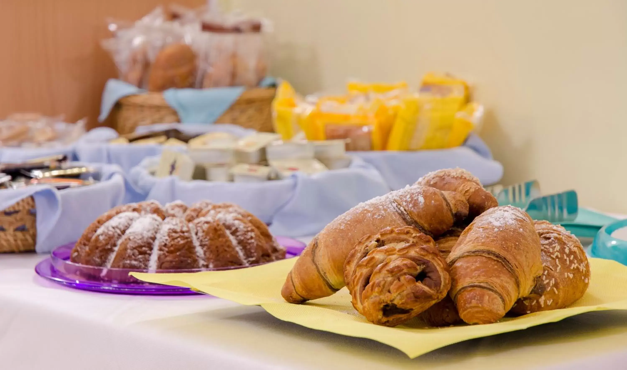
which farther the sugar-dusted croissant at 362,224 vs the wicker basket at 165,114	wicker basket
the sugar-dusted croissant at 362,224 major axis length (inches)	6
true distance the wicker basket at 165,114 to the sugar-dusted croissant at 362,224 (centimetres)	127
